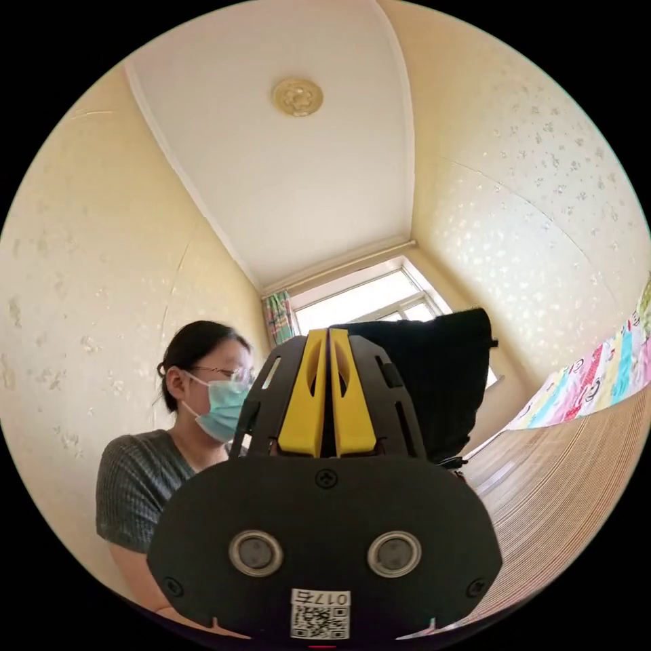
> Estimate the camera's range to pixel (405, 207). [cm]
approx. 250.5cm
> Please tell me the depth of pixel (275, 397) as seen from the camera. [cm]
approx. 7.3cm
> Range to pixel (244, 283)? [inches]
approx. 102.2in
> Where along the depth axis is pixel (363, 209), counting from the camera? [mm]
approx. 2391mm
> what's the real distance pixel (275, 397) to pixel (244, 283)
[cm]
approx. 287.8cm
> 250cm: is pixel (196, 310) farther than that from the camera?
no
